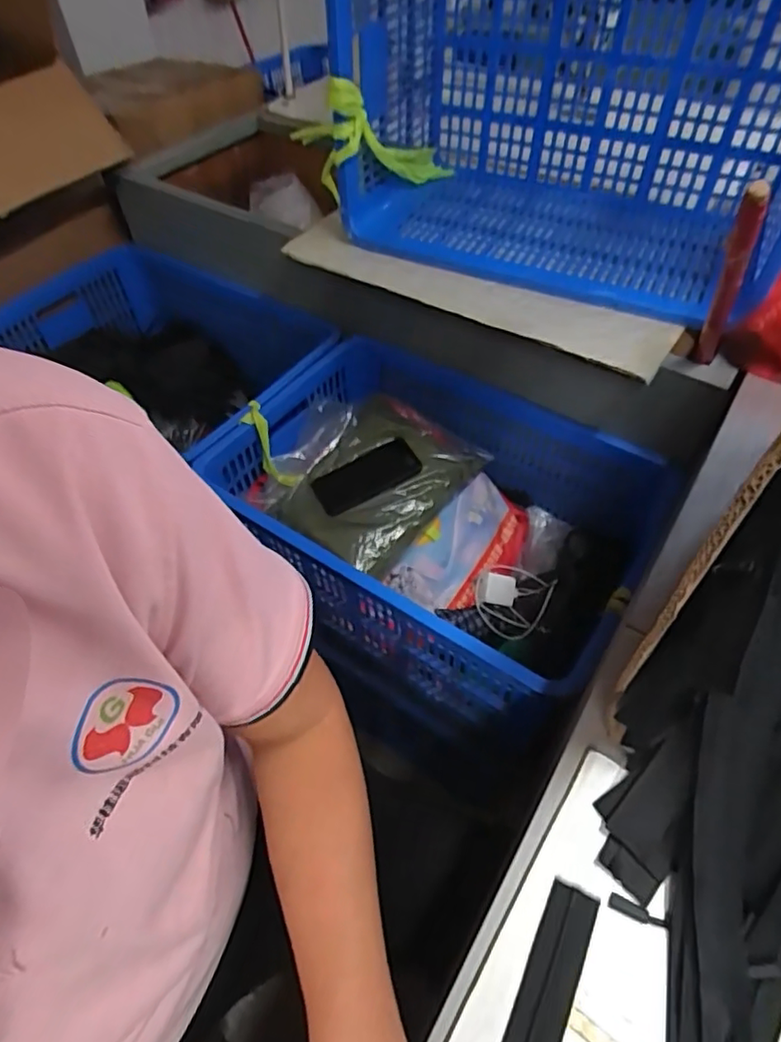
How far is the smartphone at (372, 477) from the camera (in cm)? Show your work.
Edges: (318, 502), (414, 452)
Actual size parallel to the image plane ~ 17.5 cm
Apparent size = sqrt((414 - 318)**2 + (502 - 452)**2) = 108 px
Focal length ~ 590 px
Distance from the camera = focal length * actual size / apparent size = 590 * 17.5 / 108 = 95.6 cm
